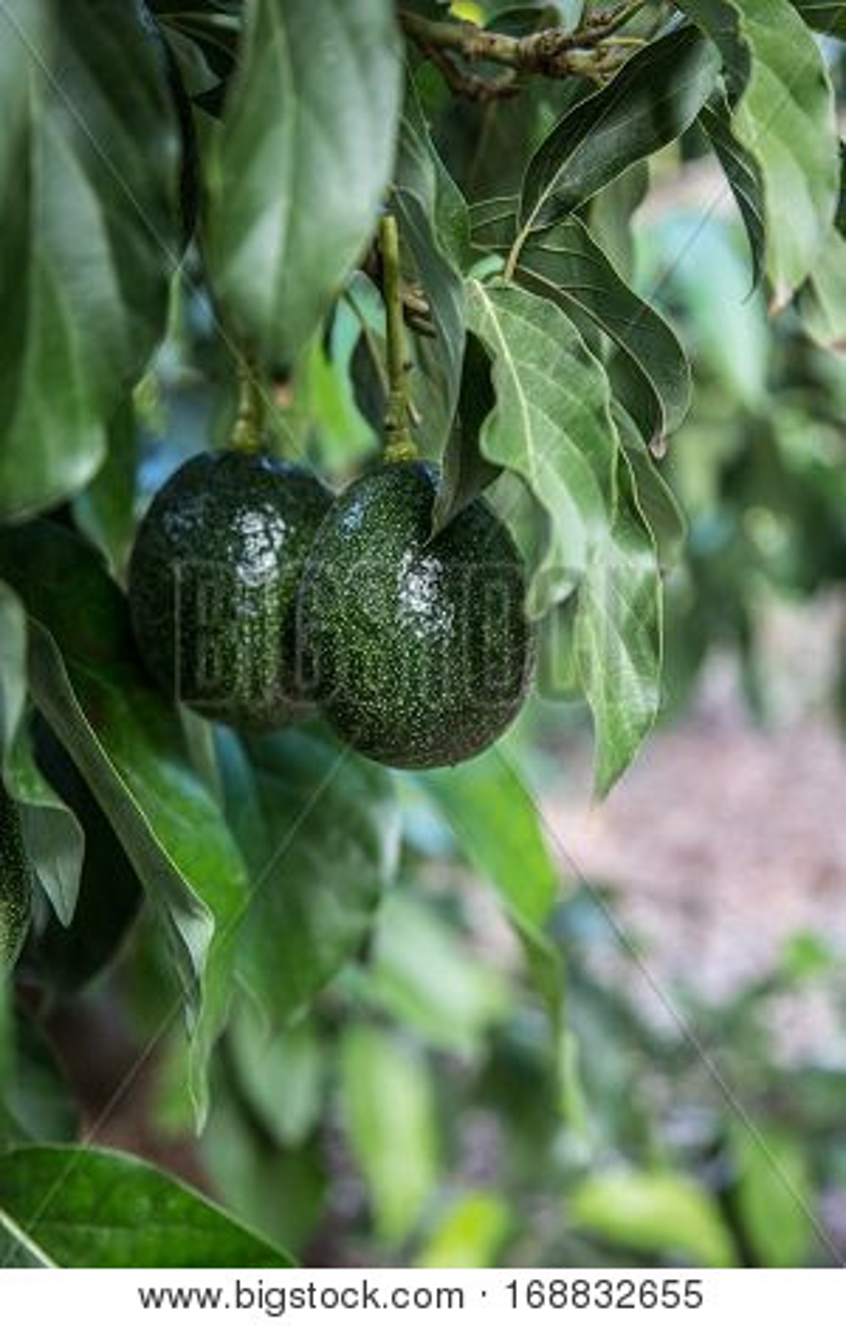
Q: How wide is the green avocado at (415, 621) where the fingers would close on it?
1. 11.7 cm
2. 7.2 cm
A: 2.
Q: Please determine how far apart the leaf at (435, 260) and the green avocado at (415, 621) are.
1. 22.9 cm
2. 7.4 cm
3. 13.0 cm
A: 3.
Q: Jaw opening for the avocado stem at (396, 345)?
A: 0.6 cm.
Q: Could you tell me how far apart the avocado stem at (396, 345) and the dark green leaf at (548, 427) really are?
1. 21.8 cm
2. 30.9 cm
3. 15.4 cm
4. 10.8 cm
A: 3.
